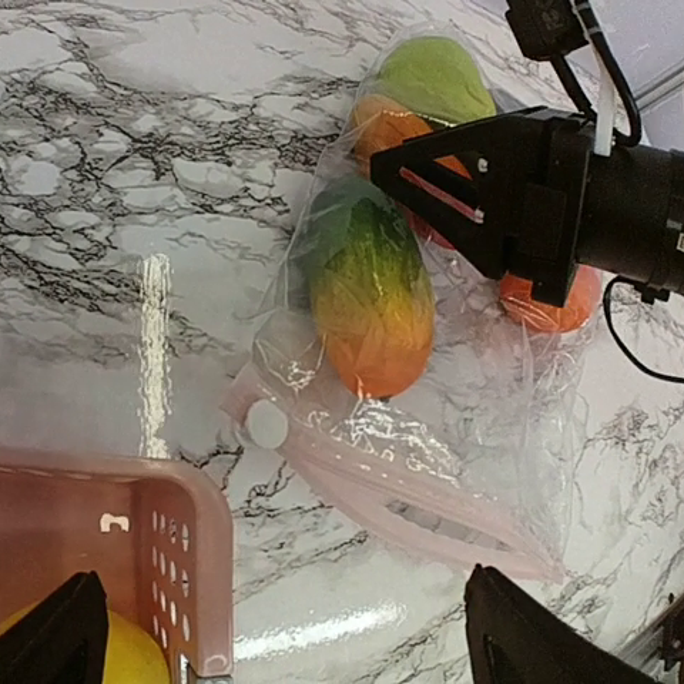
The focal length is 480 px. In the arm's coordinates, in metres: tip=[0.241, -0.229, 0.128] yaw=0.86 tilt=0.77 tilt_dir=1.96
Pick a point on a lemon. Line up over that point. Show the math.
Lemon: pixel (134, 661)
Spot straight below the gripper: (232, 570)
Gap right in the image ~ -0.027 m
Gap up in the image ~ -0.039 m
Image right, in the arm's axes = (cos(yaw), sin(yaw)) = (cos(0.86), sin(0.86)) = (0.652, 0.758)
Image up, in the arm's axes = (-sin(yaw), cos(yaw)) = (-0.758, 0.652)
Move = gap right * image right + gap up * image up = -0.027 * (0.652, 0.758) + (-0.039) * (-0.758, 0.652) = (0.012, -0.046) m
Target = tip + move = (0.241, -0.229) + (0.012, -0.046) = (0.253, -0.275) m
Length of the move = sqrt(0.012**2 + (-0.046)**2) = 0.048 m
Lined up before the move (within 0.02 m)? 0.048 >= 0.02, so no
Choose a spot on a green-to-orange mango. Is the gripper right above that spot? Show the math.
Green-to-orange mango: pixel (372, 295)
Spot straight below the gripper: (232, 570)
Gap right in the image ~ 0.075 m
Gap up in the image ~ 0.105 m
Image right, in the arm's axes = (cos(yaw), sin(yaw)) = (cos(0.86), sin(0.86)) = (0.652, 0.758)
Image up, in the arm's axes = (-sin(yaw), cos(yaw)) = (-0.758, 0.652)
Move = gap right * image right + gap up * image up = 0.075 * (0.652, 0.758) + 0.105 * (-0.758, 0.652) = (-0.031, 0.125) m
Target = tip + move = (0.241, -0.229) + (-0.031, 0.125) = (0.210, -0.104) m
Length of the move = sqrt((-0.031)**2 + 0.125**2) = 0.129 m
Lined up (within 0.02 m)? 0.129 >= 0.02, so no
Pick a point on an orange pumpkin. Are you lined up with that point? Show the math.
Orange pumpkin: pixel (539, 317)
Spot straight below the gripper: (232, 570)
Gap right in the image ~ 0.229 m
Gap up in the image ~ 0.122 m
Image right, in the arm's axes = (cos(yaw), sin(yaw)) = (cos(0.86), sin(0.86)) = (0.652, 0.758)
Image up, in the arm's axes = (-sin(yaw), cos(yaw)) = (-0.758, 0.652)
Move = gap right * image right + gap up * image up = 0.229 * (0.652, 0.758) + 0.122 * (-0.758, 0.652) = (0.057, 0.253) m
Target = tip + move = (0.241, -0.229) + (0.057, 0.253) = (0.298, 0.024) m
Length of the move = sqrt(0.057**2 + 0.253**2) = 0.259 m
Lined up (within 0.02 m)? 0.259 >= 0.02, so no
